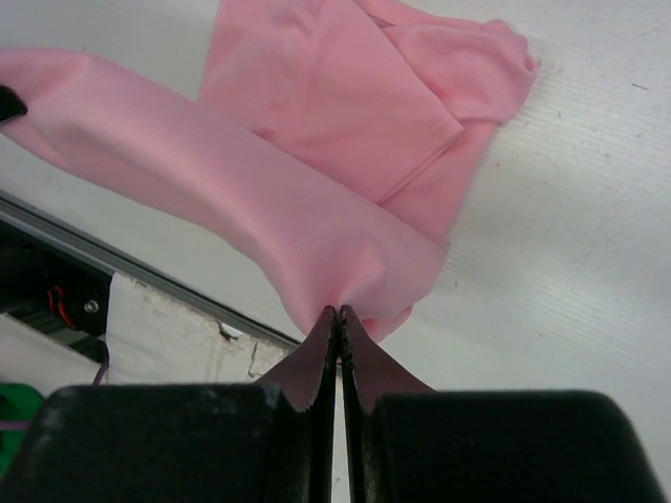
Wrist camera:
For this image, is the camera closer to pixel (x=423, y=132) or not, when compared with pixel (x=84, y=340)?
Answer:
Yes.
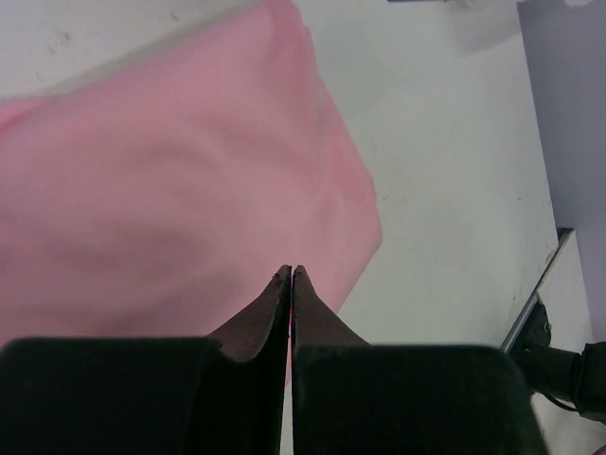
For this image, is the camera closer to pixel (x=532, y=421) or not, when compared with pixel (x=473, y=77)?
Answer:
Yes.
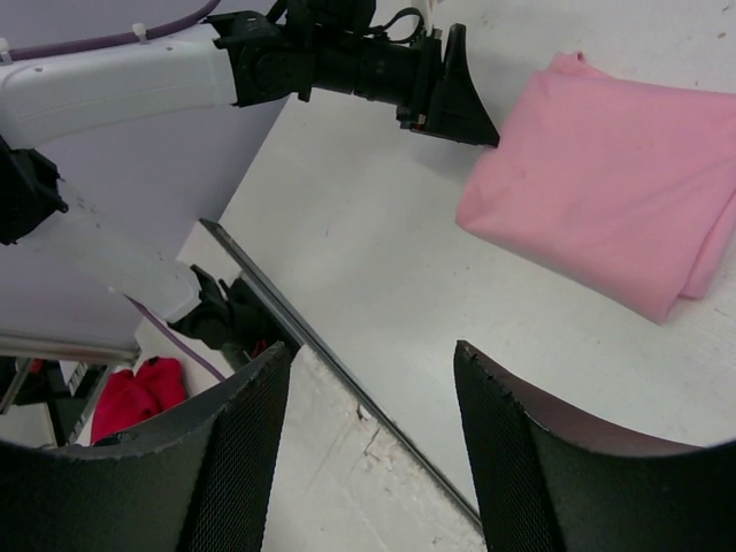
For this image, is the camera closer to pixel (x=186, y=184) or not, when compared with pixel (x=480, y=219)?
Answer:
No.
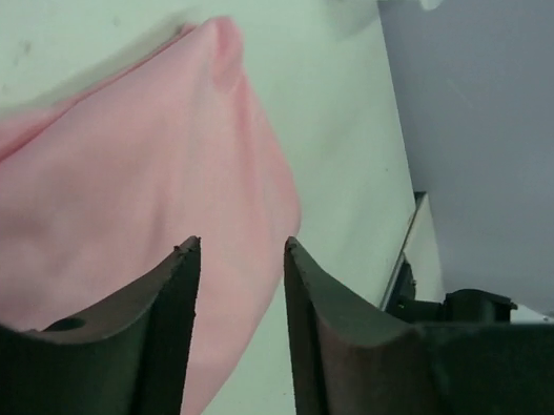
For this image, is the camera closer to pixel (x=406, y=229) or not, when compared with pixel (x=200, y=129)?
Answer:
No.
